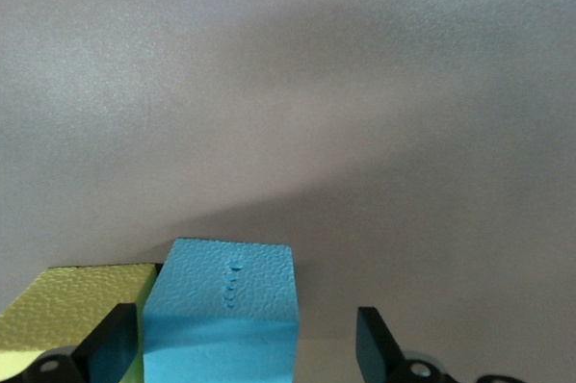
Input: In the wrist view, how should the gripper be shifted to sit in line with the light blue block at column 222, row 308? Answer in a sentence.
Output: Move the gripper 8 mm to the left and 17 mm up.
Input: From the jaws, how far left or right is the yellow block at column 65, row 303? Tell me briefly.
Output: 84 mm to the left, roughly.
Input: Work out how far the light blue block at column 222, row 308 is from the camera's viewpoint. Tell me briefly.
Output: 143 mm.
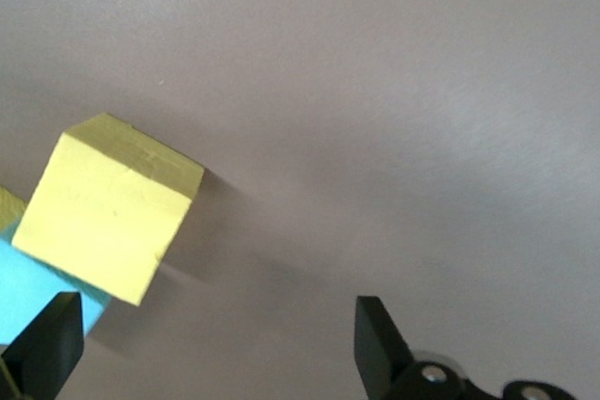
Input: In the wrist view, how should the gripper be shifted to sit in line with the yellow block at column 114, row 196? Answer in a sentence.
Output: Move the gripper 48 mm to the left and 36 mm up.
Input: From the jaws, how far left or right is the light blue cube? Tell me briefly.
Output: 99 mm to the left, roughly.
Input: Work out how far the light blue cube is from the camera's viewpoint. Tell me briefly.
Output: 210 mm.
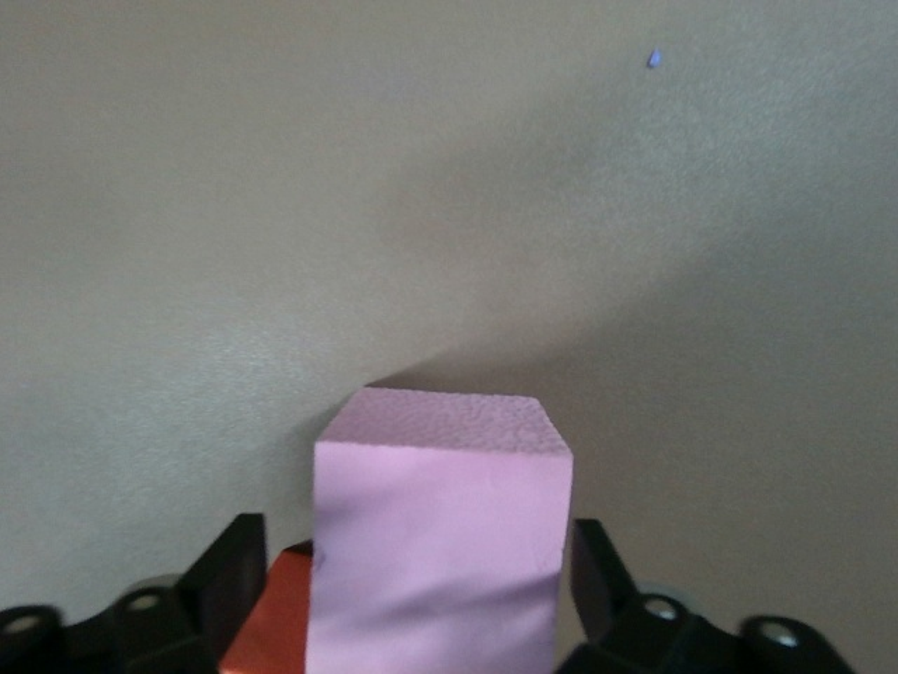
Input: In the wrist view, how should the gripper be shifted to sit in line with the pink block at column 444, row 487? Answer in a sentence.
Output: Move the gripper 8 mm to the right and 33 mm up.
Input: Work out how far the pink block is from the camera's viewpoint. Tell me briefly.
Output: 124 mm.
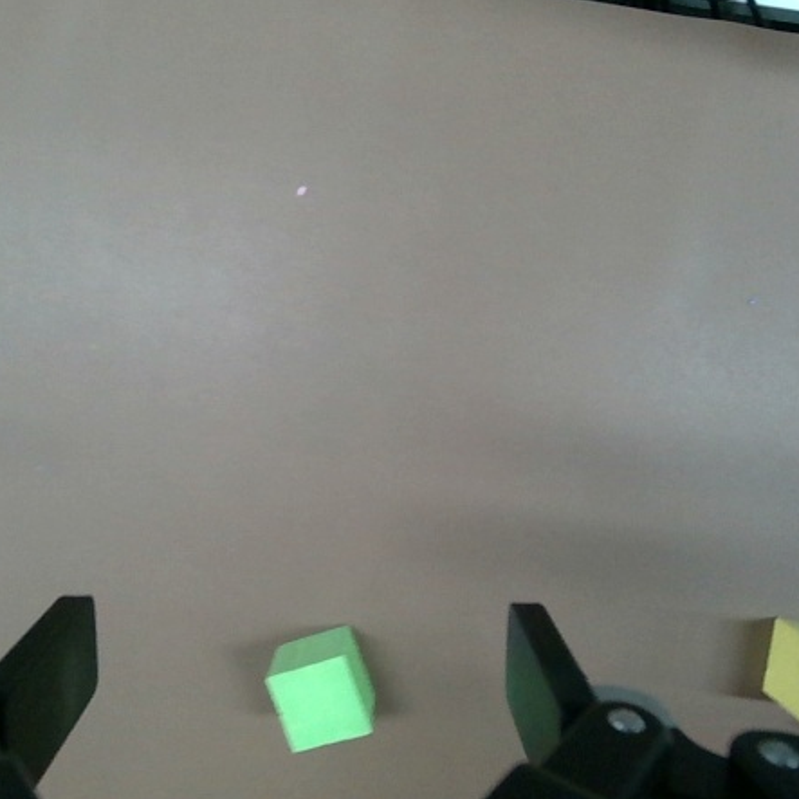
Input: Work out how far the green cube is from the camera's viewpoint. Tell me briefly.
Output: 501 mm.
